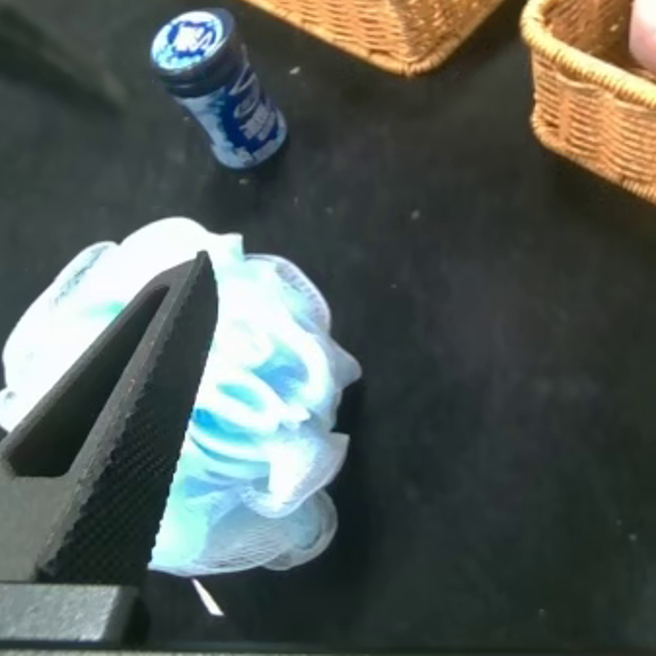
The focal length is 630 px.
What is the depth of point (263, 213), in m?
0.372
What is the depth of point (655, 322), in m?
0.280
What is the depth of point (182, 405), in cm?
10.9
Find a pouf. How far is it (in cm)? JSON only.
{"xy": [238, 413], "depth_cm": 21.7}
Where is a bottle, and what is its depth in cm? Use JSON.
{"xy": [218, 90], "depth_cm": 34.1}
